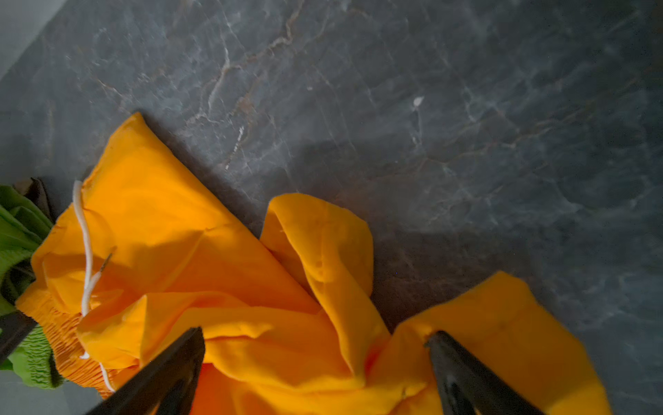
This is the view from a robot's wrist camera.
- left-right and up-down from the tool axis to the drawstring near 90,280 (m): 0.234 left and 0.084 down
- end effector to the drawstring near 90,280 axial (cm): 12.5
